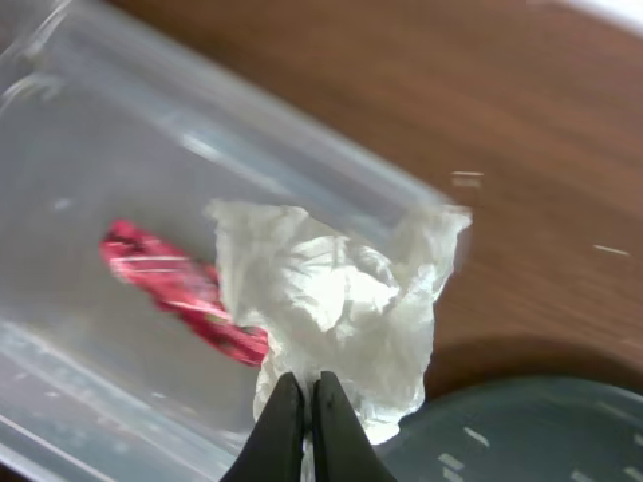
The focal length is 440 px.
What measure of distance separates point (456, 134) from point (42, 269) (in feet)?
1.00

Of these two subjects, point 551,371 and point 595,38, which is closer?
point 551,371

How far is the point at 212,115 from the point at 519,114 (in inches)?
8.98

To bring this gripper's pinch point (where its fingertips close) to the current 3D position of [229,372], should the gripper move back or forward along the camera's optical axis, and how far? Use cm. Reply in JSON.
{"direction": "forward", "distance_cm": 18.5}

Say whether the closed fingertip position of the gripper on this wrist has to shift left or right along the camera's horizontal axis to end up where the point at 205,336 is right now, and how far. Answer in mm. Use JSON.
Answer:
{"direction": "left", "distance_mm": 72}

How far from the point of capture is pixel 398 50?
0.33 m

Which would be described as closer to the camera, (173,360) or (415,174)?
(173,360)

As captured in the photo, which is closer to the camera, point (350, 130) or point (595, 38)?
point (350, 130)

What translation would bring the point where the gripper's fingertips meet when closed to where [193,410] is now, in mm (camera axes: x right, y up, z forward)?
(-79, -74, 180)

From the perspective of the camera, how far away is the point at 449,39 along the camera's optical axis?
33.6 centimetres

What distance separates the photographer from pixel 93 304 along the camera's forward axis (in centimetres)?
28.2

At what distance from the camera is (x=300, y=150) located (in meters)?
0.31

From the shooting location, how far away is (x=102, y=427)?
0.887ft

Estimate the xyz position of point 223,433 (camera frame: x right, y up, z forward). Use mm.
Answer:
(-63, -122, 274)

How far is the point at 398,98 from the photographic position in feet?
1.07

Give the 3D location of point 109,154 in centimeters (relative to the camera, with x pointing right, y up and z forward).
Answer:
(-14.8, 6.0, 29.8)

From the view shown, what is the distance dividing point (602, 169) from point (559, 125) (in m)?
0.05

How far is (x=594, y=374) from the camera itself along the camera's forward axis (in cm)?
30.0

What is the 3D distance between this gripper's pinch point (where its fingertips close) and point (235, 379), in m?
0.20

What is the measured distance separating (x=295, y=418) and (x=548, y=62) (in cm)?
36.4

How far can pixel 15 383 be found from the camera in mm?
271

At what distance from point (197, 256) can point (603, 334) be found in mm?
286

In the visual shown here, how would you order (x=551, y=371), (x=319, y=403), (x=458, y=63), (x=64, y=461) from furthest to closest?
(x=458, y=63), (x=551, y=371), (x=64, y=461), (x=319, y=403)

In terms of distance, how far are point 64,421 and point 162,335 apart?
0.08m

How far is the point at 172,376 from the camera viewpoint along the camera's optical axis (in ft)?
0.91

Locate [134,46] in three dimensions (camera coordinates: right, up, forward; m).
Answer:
(-0.137, 0.143, 0.315)

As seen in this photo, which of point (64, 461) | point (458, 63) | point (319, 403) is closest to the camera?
point (319, 403)
